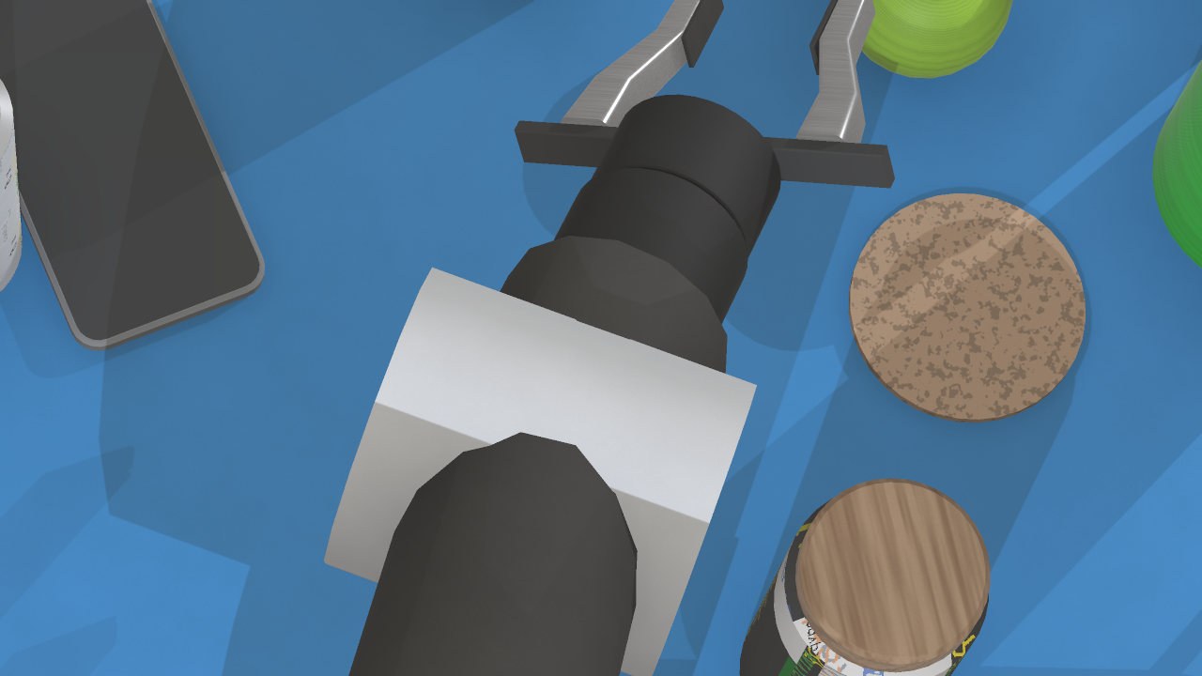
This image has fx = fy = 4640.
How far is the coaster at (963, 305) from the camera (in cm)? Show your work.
Real size ≈ 8.6 cm
Edges: (865, 247), (1068, 368)
Size in pixels = √((1068 - 865)² + (368 - 247)²) = 236 px
Depth = focal length × real size / size in pixels = 4640 × 8.6 / 236 = 169.1 cm
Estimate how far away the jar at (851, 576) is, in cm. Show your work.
Real size ≈ 7.2 cm
Edges: (775, 576), (990, 576)
Size in pixels = 990 - 775 = 215 px
Depth = focal length × real size / size in pixels = 4640 × 7.2 / 215 = 155.4 cm
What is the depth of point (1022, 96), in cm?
173.0
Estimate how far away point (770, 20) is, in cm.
173.0
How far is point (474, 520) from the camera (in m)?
1.375
